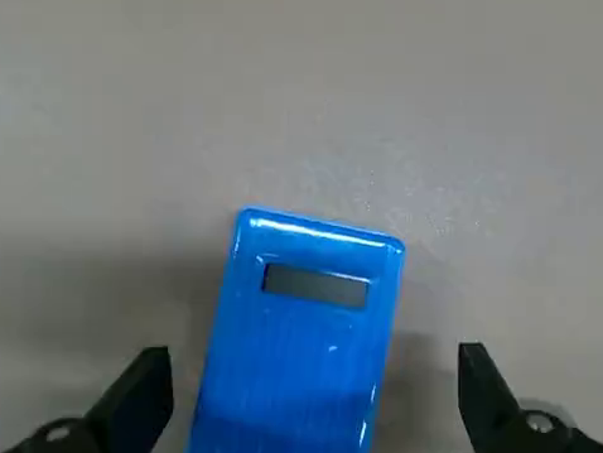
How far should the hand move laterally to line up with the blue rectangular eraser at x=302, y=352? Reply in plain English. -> Roughly 0.004 m to the left for the blue rectangular eraser at x=302, y=352.
